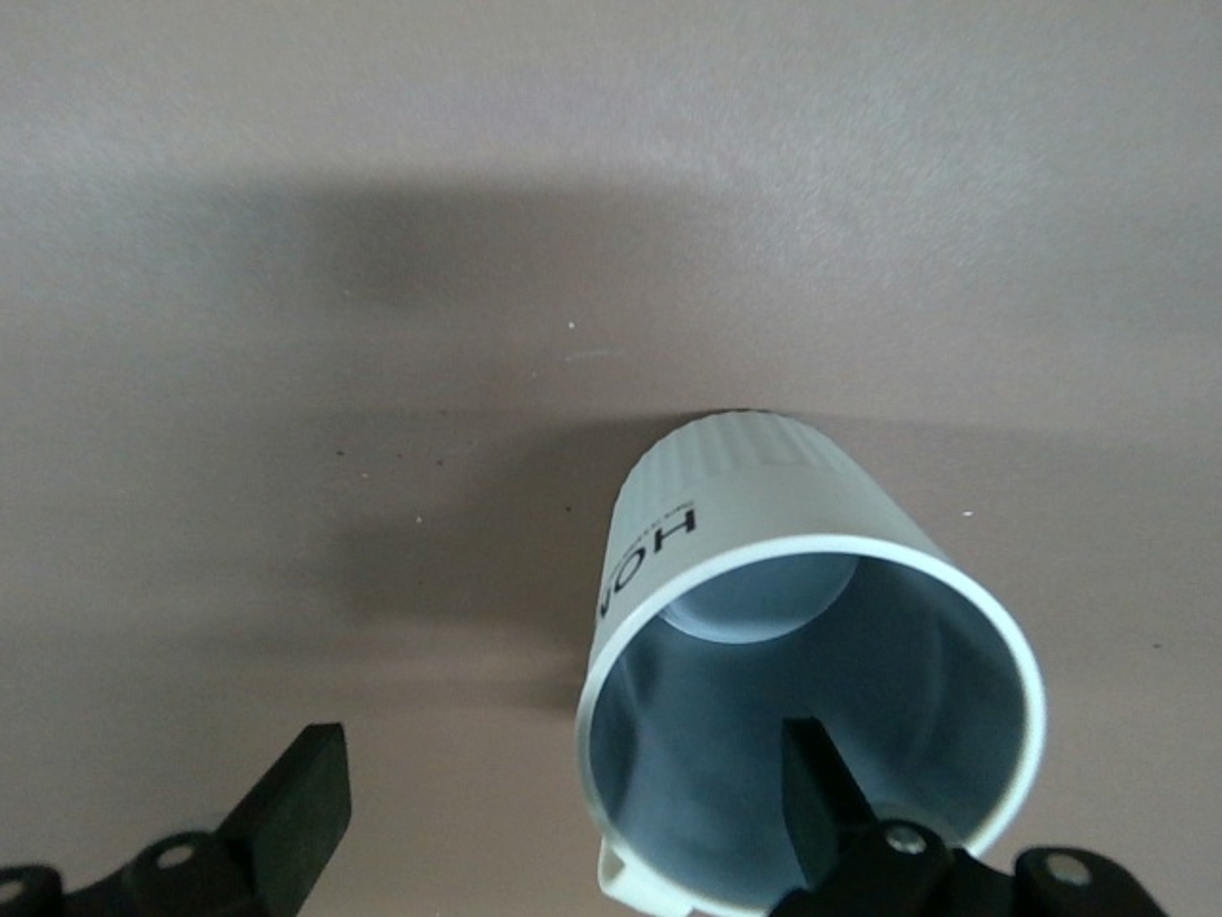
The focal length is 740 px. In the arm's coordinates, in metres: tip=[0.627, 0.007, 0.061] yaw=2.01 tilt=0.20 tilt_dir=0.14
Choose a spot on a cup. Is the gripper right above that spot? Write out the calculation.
Cup: pixel (774, 593)
Where the gripper would land: (589, 597)
Error right in the image: about 0.054 m
Error up in the image: about 0.004 m
Image right, in the arm's axes = (cos(yaw), sin(yaw)) = (cos(2.01), sin(2.01)) = (-0.425, 0.905)
Image up, in the arm's axes = (-sin(yaw), cos(yaw)) = (-0.905, -0.425)
Move = error right * image right + error up * image up = 0.054 * (-0.425, 0.905) + 0.004 * (-0.905, -0.425) = (-0.027, 0.047) m
New position = tip + move = (0.627, 0.007) + (-0.027, 0.047) = (0.600, 0.054) m
Distance to move = sqrt((-0.027)^2 + 0.047^2) = 0.054 m
Lined up (within 0.02 m)? 0.054 >= 0.02, so no
